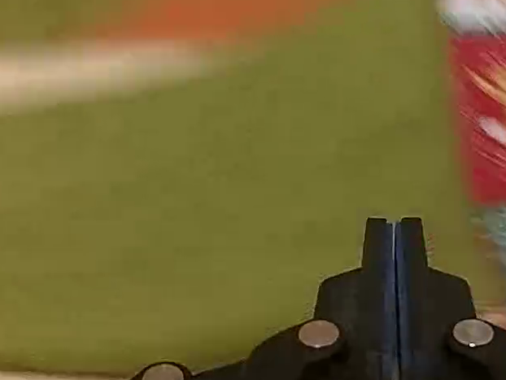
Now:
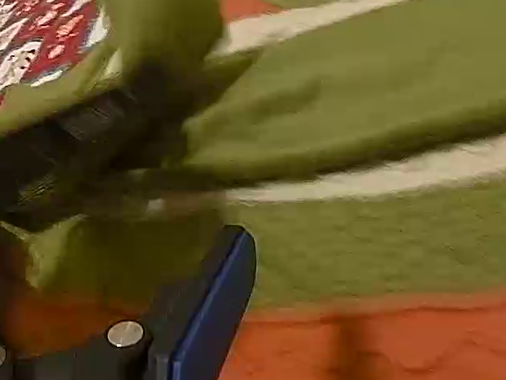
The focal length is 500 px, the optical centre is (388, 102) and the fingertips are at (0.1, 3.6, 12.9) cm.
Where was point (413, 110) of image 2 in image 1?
[10, 309]
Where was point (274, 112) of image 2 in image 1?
out of view
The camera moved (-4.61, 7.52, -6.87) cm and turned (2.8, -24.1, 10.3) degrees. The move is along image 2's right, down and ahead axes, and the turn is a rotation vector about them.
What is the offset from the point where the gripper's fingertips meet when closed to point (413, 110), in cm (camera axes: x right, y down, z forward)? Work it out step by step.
In image 1: (10, 309)
Lens distortion: too large to triangulate
Estimated depth ≈ 20.9 cm
Right of the camera = (x - centre x) * depth / focal length = (413 - 388) * 20.9 / 500 = 1.0 cm
Down from the camera = (y - centre y) * depth / focal length = (110 - 102) * 20.9 / 500 = 0.3 cm
From the fingertips = (right, down, depth) - fingertips = (1.0, 0.3, 20.9) - (0.1, 3.6, 12.9) = (0.9, -3.3, 8.0) cm
Is that point where the fingertips would close? no
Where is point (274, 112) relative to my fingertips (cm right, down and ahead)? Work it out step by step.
In image 1: out of view, so can't triangulate
Estimated depth ≈ 23.1 cm
Right of the camera = (x - centre x) * depth / focal length = (274 - 388) * 23.1 / 500 = -5.3 cm
Down from the camera = (y - centre y) * depth / focal length = (112 - 102) * 23.1 / 500 = 0.5 cm
From the fingertips = (right, down, depth) - fingertips = (-5.3, 0.5, 23.1) - (0.1, 3.6, 12.9) = (-5.4, -3.1, 10.2) cm
Is that point where the fingertips would close? no
